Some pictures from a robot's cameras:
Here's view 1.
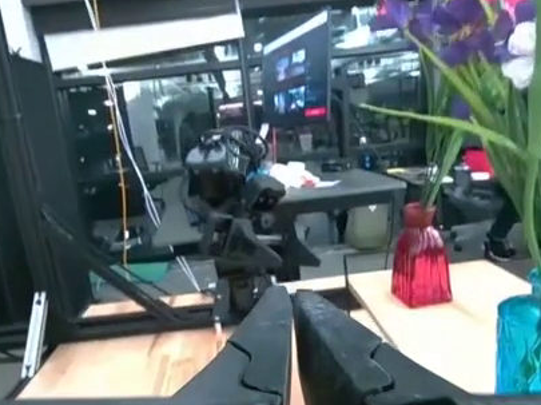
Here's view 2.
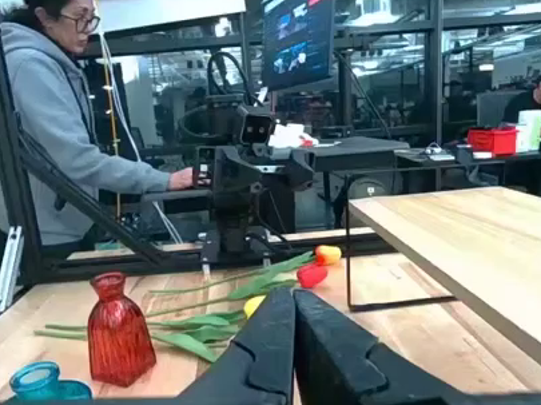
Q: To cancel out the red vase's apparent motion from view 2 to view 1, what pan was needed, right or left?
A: right
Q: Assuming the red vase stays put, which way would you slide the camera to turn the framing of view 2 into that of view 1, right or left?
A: left
